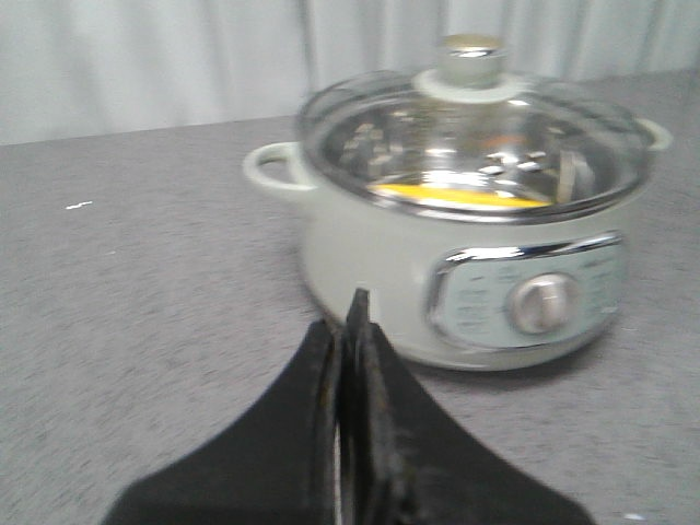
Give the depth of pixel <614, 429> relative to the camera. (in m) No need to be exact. roughly 0.33 meters
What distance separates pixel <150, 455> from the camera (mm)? roughly 320 millimeters
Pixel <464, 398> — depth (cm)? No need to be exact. roughly 35 centimeters
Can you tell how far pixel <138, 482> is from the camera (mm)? roughly 57 millimeters
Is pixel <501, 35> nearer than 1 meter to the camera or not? yep
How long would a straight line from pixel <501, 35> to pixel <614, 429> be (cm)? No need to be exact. roughly 60 centimeters
